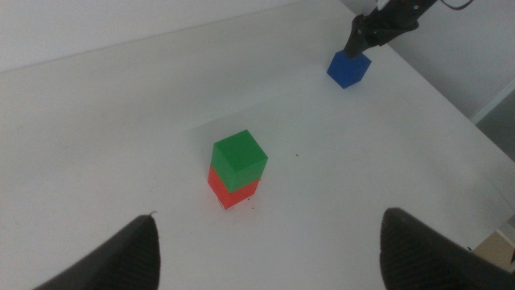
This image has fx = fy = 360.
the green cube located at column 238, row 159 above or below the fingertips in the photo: above
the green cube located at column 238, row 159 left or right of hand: left
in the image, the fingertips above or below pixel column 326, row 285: above
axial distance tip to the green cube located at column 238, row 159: 12.0 inches
